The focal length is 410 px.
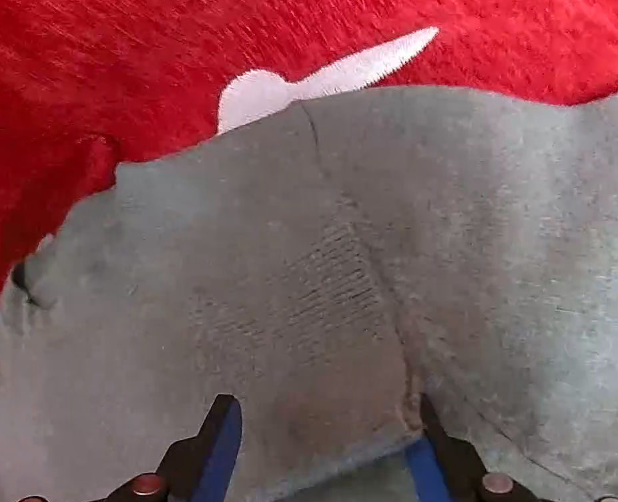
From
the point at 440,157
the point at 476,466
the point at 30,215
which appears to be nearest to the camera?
the point at 476,466

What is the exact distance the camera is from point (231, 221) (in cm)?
21.0

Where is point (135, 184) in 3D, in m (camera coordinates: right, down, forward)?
(-0.116, -0.047, 0.259)

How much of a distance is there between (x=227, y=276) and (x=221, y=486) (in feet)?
0.398

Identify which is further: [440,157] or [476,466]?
[440,157]

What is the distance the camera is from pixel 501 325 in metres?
0.142

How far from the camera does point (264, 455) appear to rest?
0.158 metres

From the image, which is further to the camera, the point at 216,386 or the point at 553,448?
the point at 216,386

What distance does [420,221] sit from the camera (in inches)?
6.63

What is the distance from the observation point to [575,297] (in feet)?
0.446

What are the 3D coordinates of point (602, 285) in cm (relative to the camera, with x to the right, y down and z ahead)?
(11.6, 1.0, 13.3)

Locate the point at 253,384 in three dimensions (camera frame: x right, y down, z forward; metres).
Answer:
(-0.025, 0.059, 0.175)

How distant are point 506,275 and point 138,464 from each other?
19.6 centimetres

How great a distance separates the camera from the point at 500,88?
8.04 inches

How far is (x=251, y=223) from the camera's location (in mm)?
203

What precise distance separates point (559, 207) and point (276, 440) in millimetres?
154

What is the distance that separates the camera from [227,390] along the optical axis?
0.179 metres

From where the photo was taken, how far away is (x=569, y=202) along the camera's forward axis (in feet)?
0.484

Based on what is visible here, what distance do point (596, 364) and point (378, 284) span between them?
0.095m

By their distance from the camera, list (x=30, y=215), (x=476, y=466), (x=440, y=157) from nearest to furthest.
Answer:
(x=476, y=466)
(x=440, y=157)
(x=30, y=215)

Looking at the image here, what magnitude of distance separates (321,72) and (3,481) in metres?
0.384

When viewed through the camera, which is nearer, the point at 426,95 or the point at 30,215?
the point at 426,95

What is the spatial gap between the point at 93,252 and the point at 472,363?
24.7 cm
